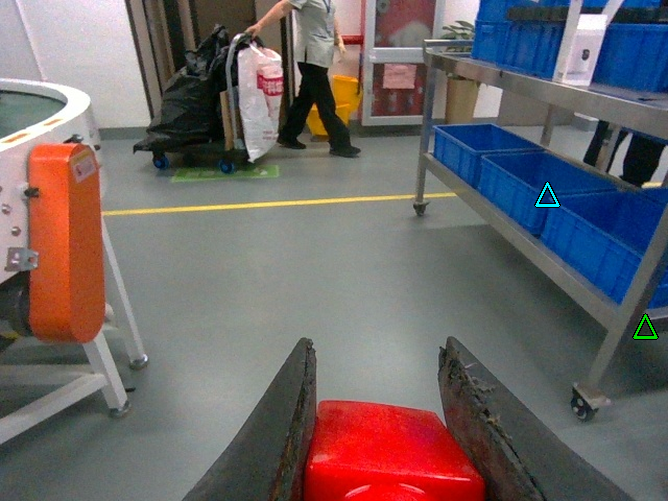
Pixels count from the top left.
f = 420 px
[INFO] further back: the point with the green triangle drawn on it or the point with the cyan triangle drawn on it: The point with the cyan triangle drawn on it
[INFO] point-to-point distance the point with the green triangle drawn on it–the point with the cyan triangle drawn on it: 0.53 m
